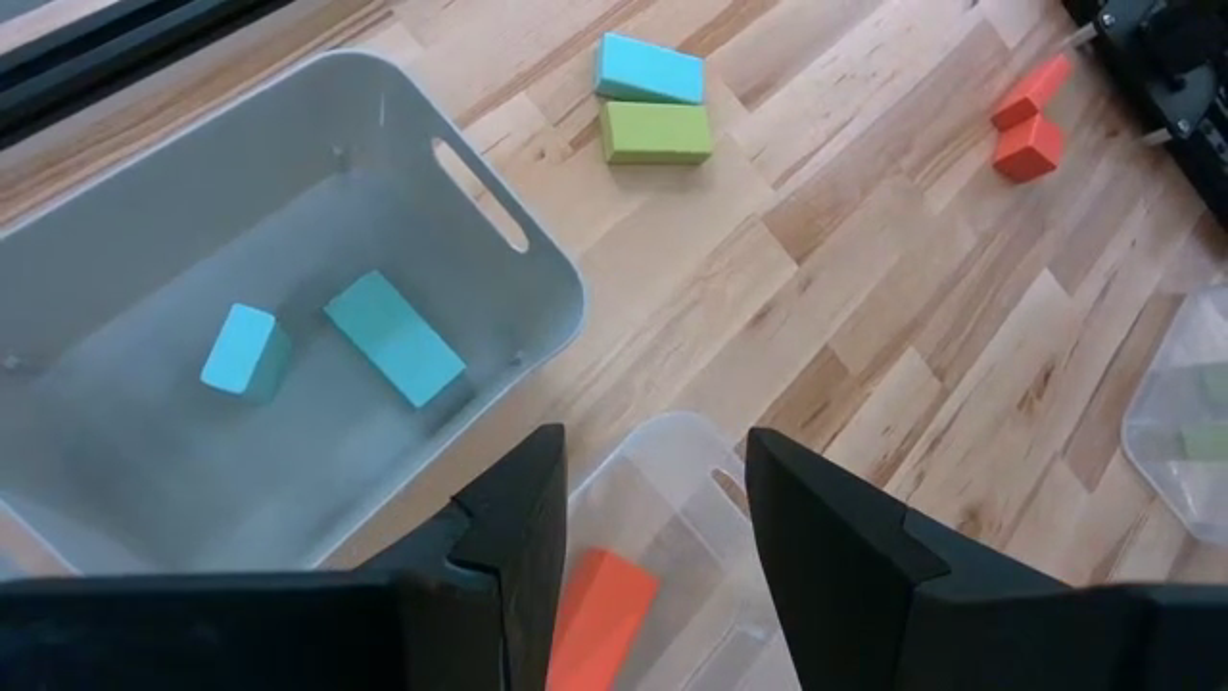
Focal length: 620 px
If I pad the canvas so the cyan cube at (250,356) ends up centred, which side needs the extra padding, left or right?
left
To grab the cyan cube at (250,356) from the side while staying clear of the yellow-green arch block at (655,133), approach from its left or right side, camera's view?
left
